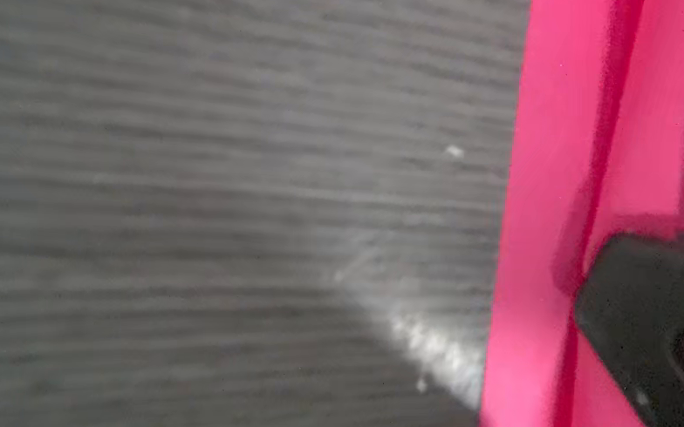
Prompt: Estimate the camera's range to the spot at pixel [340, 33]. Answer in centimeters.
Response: Close to 6.9 centimeters.

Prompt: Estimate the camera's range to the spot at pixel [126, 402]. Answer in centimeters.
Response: Close to 7.6 centimeters.

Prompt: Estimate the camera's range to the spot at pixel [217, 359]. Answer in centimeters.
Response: Close to 7.7 centimeters.

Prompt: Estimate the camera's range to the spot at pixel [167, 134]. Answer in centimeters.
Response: Close to 6.8 centimeters.

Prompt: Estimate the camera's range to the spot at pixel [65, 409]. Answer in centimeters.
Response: Close to 7.4 centimeters.

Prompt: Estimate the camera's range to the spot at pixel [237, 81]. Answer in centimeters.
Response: Close to 6.8 centimeters.

